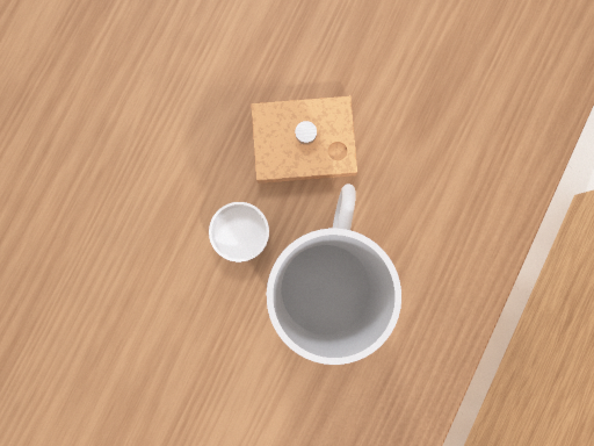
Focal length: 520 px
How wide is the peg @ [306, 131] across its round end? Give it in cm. 1.9
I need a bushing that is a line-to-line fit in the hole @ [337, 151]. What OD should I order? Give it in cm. 1.7
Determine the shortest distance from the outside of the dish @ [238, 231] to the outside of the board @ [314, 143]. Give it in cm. 2.2
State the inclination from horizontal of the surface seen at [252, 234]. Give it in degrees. 0
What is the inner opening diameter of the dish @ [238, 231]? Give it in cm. 4.9
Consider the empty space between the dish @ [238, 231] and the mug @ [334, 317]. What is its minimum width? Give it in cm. 2.1
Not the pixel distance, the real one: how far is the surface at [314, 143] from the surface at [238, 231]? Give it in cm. 10.5
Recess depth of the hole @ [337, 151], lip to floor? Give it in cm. 0.5
